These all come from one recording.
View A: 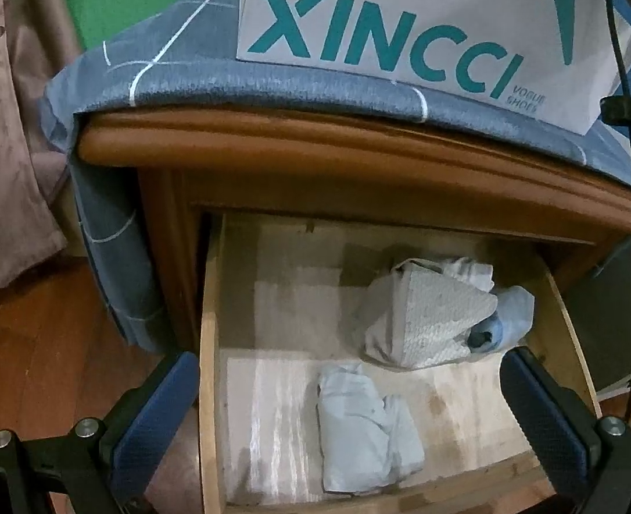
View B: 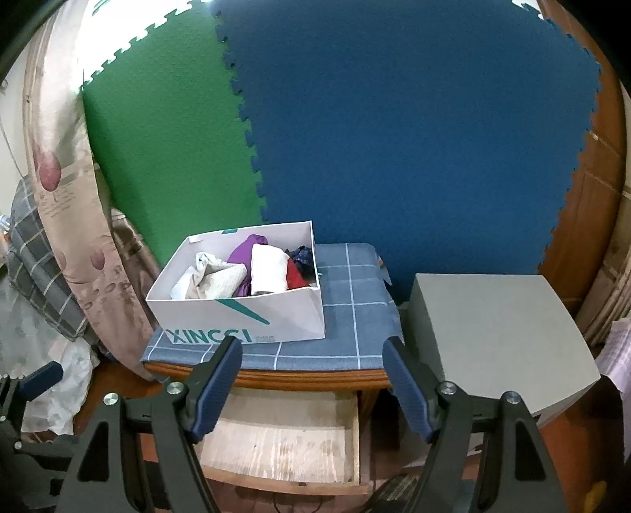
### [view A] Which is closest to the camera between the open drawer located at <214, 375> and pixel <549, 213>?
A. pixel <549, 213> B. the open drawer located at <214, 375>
A. pixel <549, 213>

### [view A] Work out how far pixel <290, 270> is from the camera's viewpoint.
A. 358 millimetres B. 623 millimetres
A. 358 millimetres

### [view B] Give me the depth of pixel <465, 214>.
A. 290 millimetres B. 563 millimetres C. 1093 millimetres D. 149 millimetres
B. 563 millimetres

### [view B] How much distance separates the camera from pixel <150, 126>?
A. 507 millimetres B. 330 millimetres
A. 507 millimetres

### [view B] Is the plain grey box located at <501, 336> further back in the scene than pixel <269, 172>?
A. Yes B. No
B. No

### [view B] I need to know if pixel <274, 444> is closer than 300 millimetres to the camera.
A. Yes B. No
B. No

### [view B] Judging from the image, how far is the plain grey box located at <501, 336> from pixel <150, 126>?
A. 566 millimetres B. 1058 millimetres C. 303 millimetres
B. 1058 millimetres

